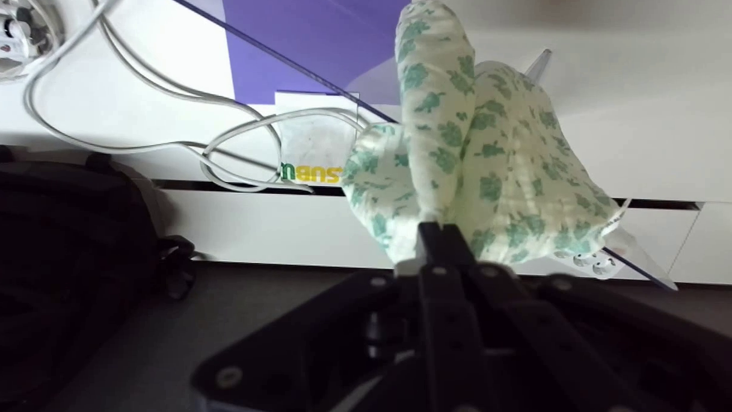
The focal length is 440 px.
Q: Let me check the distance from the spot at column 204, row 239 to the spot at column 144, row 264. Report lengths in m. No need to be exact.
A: 0.11 m.
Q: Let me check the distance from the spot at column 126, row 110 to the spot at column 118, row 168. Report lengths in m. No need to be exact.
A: 0.11 m.
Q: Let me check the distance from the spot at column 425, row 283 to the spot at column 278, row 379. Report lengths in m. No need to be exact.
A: 0.05 m.
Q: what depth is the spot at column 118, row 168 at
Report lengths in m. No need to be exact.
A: 0.75 m.
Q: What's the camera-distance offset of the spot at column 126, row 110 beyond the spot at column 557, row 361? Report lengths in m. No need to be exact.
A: 0.60 m.
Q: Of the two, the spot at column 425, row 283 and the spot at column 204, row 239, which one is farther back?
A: The spot at column 204, row 239.
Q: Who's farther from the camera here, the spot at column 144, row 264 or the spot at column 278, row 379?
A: The spot at column 144, row 264.
